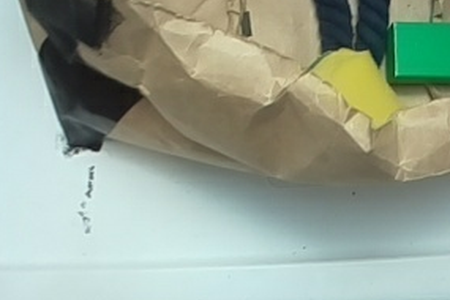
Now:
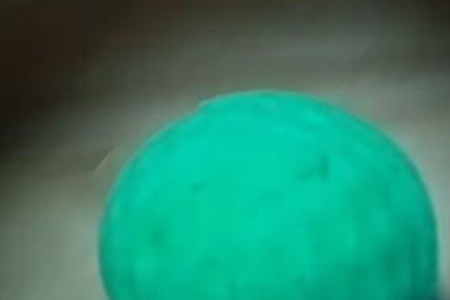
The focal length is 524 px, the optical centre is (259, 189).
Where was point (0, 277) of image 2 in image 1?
out of view
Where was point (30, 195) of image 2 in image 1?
out of view
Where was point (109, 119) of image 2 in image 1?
out of view
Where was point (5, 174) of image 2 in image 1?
out of view
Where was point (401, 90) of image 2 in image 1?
out of view
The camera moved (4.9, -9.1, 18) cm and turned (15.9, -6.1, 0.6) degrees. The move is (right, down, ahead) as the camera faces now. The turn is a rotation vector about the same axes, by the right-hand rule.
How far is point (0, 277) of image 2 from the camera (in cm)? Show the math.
Match in image 1: out of view, so can't triangulate
Estimated depth: about 14.5 cm
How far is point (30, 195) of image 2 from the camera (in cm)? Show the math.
Match in image 1: out of view, so can't triangulate
Estimated depth: about 15.1 cm
